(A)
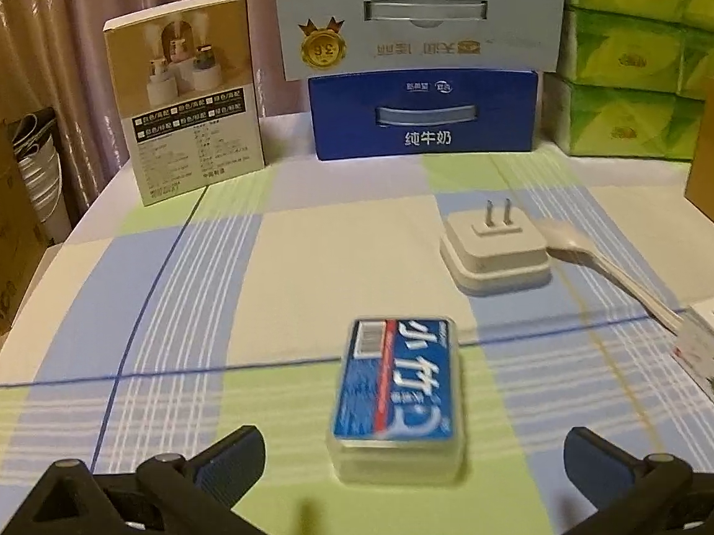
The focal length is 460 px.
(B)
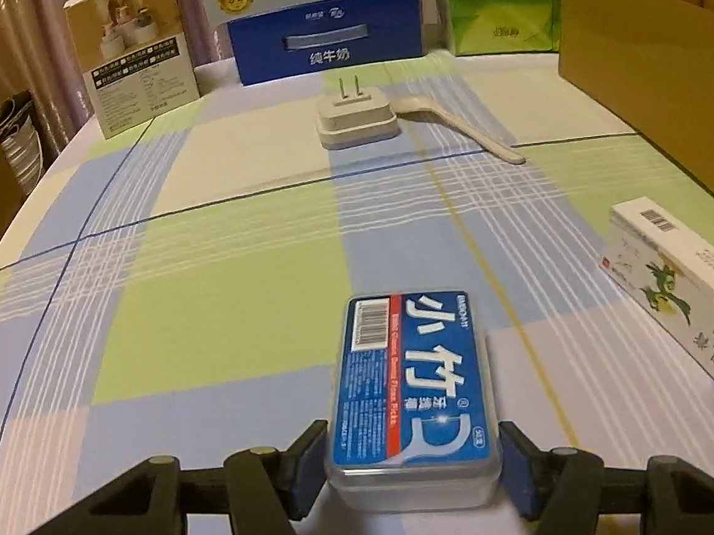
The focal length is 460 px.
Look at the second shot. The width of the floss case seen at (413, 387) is 5 cm.
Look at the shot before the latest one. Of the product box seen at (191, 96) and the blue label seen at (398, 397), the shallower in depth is the blue label.
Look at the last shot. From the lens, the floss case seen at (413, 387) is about 14 cm away.
